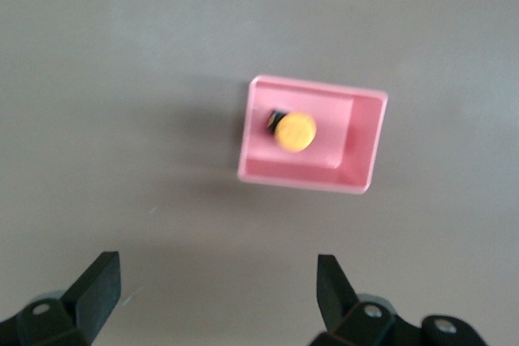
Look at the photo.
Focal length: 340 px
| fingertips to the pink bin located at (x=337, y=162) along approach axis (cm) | 27 |
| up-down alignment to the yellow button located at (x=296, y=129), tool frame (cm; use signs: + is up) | +5 |
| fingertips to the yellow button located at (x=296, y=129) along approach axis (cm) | 18 |
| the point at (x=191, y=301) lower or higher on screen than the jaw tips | lower |
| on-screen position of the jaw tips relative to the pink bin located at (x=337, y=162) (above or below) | below |
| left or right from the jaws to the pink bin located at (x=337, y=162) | right |
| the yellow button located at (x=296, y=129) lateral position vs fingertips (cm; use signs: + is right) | +7 |
